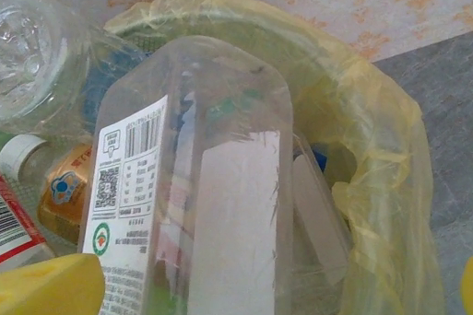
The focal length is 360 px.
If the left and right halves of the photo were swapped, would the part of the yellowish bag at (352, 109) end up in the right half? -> no
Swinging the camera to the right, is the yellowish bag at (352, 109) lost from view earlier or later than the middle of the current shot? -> later
